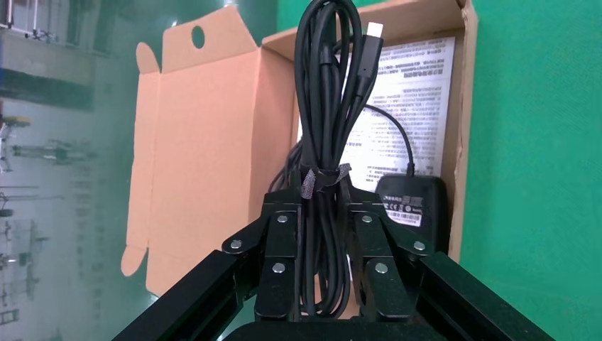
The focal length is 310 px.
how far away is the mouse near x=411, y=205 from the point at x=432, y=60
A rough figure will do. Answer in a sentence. That's roughly 10 cm.
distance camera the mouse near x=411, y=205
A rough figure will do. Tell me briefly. Roughly 21 cm.
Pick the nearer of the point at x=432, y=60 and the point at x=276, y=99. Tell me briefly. The point at x=432, y=60, it seems.
